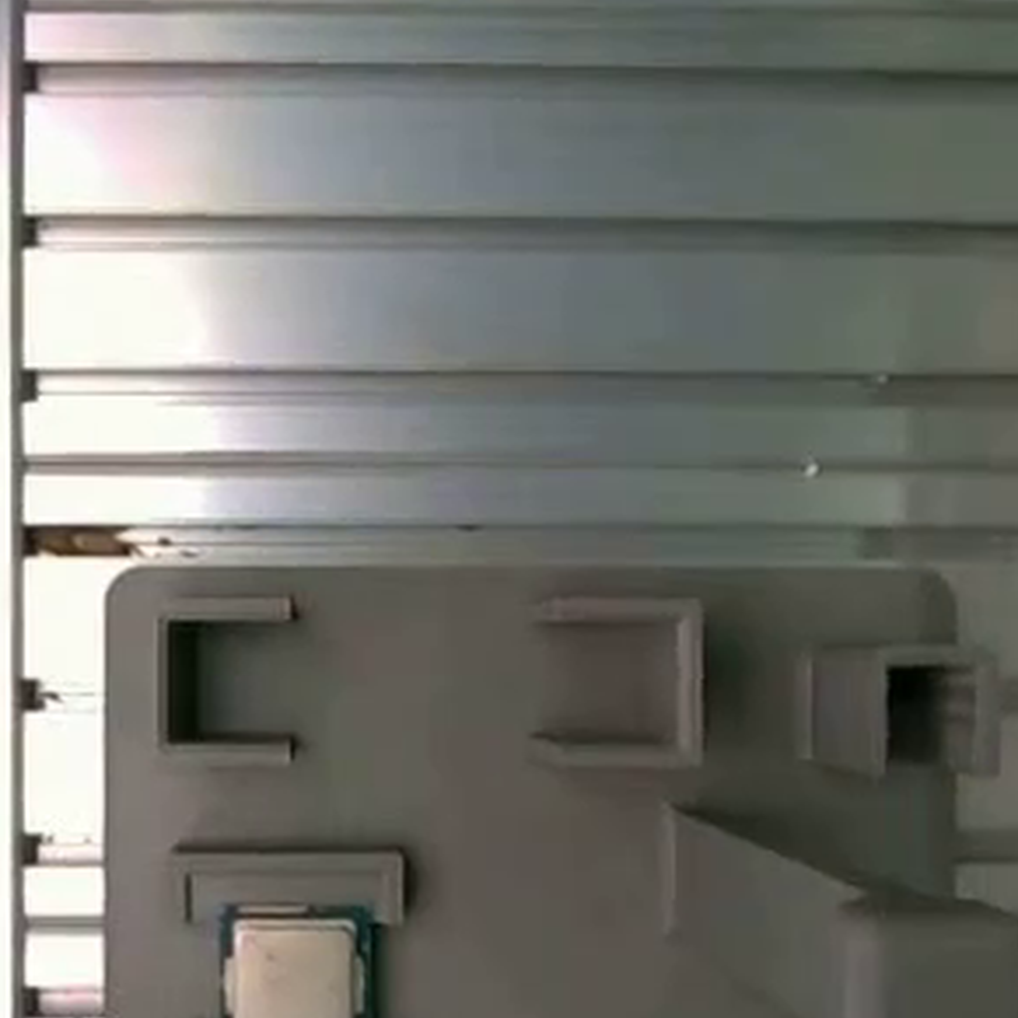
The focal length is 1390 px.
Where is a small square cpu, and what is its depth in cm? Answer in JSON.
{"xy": [299, 967], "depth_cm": 34.0}
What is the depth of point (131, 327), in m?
0.359
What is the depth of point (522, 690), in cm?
35.3
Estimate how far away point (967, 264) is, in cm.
35.9
